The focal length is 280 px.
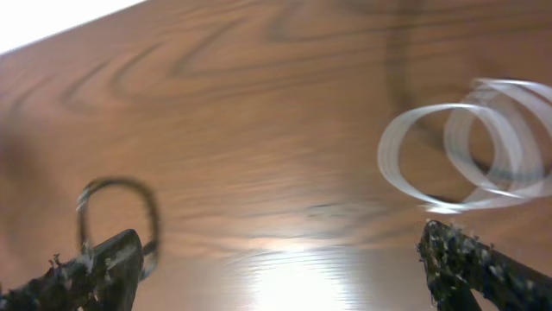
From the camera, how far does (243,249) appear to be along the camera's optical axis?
349 mm

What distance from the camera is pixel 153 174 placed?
0.38 metres

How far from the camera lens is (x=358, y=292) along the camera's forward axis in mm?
312

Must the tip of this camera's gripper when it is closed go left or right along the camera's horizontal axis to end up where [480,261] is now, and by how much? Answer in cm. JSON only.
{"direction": "right", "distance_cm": 4.9}

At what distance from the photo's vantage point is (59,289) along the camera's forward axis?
64mm

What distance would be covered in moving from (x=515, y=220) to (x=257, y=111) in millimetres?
287

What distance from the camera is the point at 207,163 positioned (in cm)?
36.0

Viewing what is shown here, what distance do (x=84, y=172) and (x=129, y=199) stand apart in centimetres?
9.2

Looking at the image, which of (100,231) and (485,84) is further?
(100,231)

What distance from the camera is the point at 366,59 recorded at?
0.994ft

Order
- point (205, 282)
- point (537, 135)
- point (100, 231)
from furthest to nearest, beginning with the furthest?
point (100, 231)
point (205, 282)
point (537, 135)

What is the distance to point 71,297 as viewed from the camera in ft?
0.21

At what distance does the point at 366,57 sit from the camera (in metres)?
0.30

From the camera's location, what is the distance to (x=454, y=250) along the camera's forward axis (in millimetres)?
74

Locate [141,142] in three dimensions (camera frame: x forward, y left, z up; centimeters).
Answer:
(38.8, 18.3, 1.5)

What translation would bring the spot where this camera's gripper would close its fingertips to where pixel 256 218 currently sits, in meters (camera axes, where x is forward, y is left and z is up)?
(0.248, 0.020, -0.043)

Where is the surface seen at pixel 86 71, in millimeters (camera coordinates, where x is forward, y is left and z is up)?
(412, 277, 123)

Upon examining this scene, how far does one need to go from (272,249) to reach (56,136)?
0.38m

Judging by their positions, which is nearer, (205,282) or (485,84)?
(485,84)

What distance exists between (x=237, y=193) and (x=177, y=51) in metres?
0.20

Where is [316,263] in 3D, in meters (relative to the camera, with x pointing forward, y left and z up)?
(0.324, -0.050, -0.127)

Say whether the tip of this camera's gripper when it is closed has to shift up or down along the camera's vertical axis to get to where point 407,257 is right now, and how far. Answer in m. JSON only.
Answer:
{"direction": "down", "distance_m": 0.075}

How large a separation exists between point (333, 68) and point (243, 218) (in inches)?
8.16

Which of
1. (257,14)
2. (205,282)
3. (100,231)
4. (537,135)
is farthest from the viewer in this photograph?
(100,231)

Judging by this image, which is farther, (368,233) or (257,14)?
(257,14)

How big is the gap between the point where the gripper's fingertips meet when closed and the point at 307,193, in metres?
0.23

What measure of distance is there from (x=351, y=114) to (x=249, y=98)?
0.400ft
